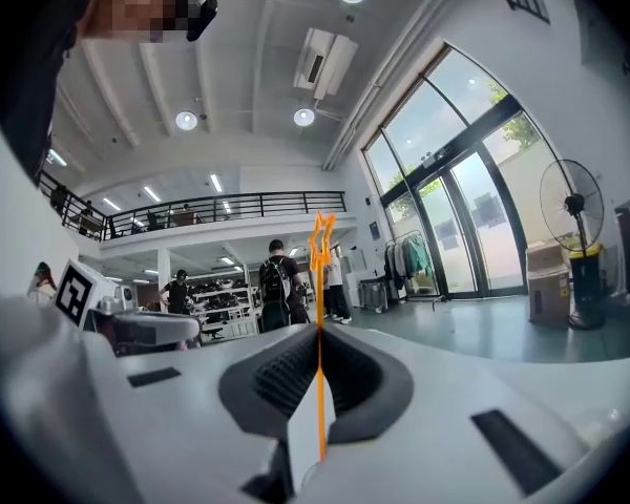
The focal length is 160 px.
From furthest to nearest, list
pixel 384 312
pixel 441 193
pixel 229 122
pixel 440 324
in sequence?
1. pixel 229 122
2. pixel 384 312
3. pixel 441 193
4. pixel 440 324

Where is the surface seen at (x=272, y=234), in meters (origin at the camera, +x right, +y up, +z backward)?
(-1.144, 0.462, -4.169)

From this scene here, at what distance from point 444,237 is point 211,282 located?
542.8 cm

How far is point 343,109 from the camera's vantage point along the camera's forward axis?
12.834ft

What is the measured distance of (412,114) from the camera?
255.2 centimetres

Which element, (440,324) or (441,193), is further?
(441,193)

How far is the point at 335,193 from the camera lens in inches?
207.88

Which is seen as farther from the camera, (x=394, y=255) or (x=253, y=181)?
(x=253, y=181)

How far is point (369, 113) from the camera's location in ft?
11.122

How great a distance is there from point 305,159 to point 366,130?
238.7 cm

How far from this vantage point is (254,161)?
470.5 centimetres

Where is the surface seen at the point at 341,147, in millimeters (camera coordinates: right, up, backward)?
(859, 3389, -4511)

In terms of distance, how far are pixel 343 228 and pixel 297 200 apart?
171.9 centimetres

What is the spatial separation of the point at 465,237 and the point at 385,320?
2.179 metres

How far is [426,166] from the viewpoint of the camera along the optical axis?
8.489ft

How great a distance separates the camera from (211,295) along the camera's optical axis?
3.508m

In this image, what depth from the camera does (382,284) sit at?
11.452 ft

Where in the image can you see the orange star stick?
(320, 324)
